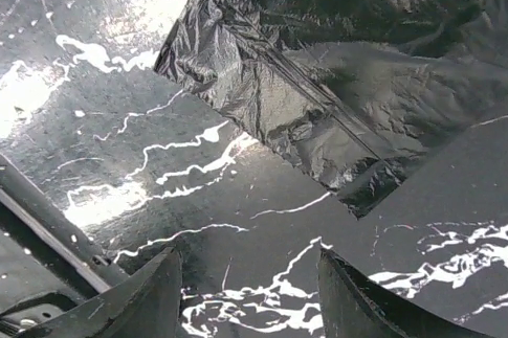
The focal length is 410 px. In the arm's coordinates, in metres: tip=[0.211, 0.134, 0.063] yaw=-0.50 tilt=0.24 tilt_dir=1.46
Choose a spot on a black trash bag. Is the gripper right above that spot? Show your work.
Black trash bag: at (352, 60)
Where the gripper would land: (262, 174)
Gap right in the image ≈ 0.035 m
Gap up in the image ≈ 0.055 m
Image right, in the arm's axes = (cos(yaw), sin(yaw)) = (cos(-0.50), sin(-0.50)) = (0.878, -0.479)
Image up, in the arm's axes = (-sin(yaw), cos(yaw)) = (0.479, 0.878)
Move = gap right × image right + gap up × image up = 0.035 × (0.878, -0.479) + 0.055 × (0.479, 0.878) = (0.057, 0.032) m
Goal = tip + move = (0.211, 0.134) + (0.057, 0.032) = (0.268, 0.166) m
Length of the move = √(0.057² + 0.032²) = 0.065 m
Lined up (within 0.02 m)? 0.065 ≥ 0.02, so no
